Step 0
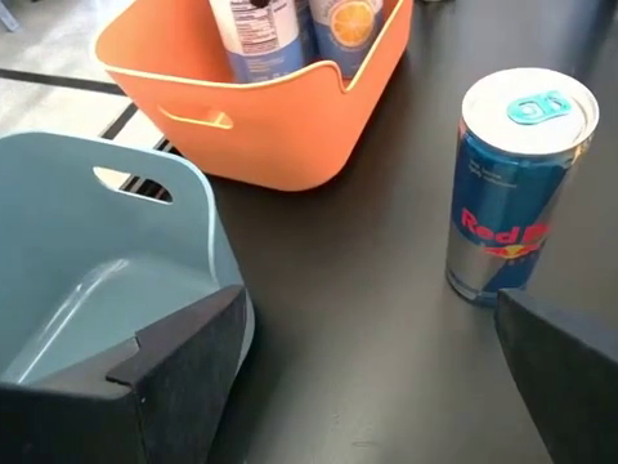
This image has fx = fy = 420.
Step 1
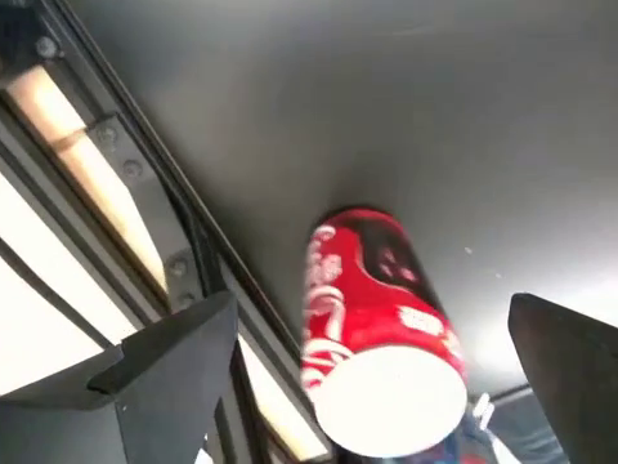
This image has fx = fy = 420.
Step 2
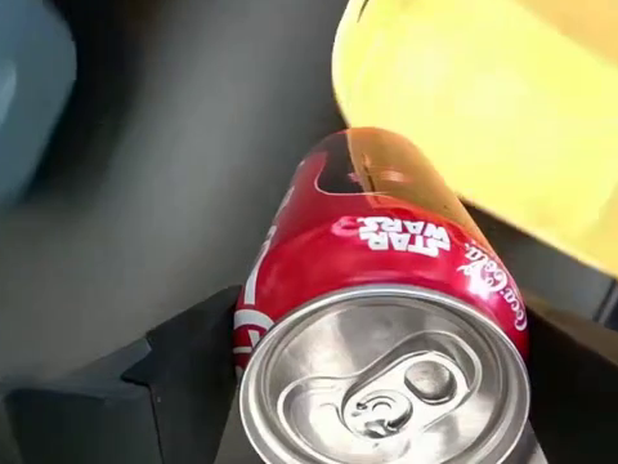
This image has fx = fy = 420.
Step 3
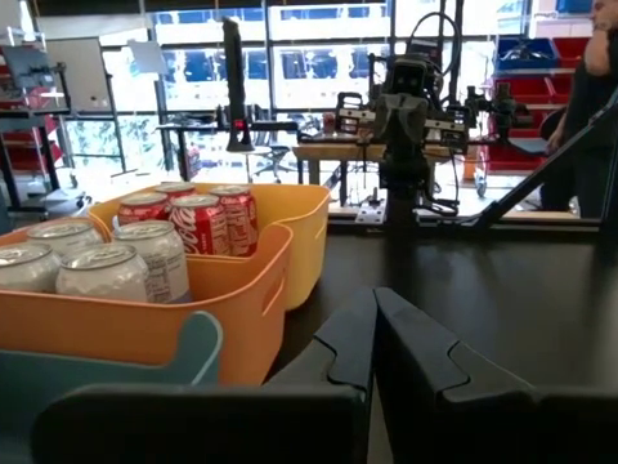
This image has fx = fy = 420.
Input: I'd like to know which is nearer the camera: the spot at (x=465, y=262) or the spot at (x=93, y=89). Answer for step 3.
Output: spot at (x=465, y=262)
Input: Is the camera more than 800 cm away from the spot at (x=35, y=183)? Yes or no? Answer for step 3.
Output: No.
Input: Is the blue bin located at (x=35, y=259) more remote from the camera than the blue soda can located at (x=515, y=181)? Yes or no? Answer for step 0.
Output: Yes.
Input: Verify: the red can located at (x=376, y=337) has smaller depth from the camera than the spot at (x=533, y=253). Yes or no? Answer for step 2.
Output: Yes.
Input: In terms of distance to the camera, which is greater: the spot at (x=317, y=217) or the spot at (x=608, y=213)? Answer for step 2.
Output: spot at (x=608, y=213)
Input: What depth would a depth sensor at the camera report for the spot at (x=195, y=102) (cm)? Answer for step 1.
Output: 23.3
